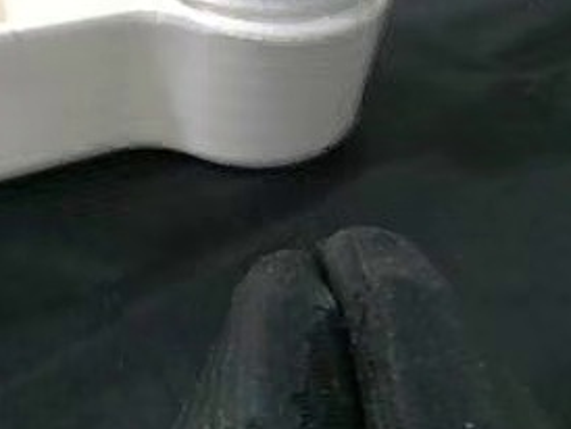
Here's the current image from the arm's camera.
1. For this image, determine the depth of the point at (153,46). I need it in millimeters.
The point at (153,46) sits about 179 mm away.
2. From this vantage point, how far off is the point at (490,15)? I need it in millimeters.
Approximately 272 mm.
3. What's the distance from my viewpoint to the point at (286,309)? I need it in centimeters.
7.6 cm, roughly.
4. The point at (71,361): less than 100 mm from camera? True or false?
False
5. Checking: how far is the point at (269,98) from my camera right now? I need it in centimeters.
18.4 cm or so.
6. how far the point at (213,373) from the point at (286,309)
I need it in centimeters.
Approximately 0.8 cm.
